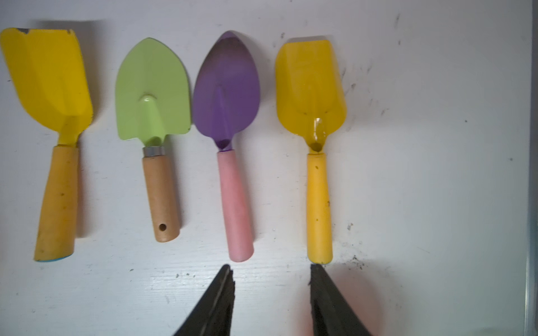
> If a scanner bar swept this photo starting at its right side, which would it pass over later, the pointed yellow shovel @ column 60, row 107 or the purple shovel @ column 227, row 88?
The pointed yellow shovel
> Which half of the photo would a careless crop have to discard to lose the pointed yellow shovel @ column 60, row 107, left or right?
Left
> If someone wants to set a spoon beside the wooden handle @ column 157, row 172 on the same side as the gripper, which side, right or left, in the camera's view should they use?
Right
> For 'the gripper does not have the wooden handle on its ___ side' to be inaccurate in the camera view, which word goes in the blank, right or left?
Left
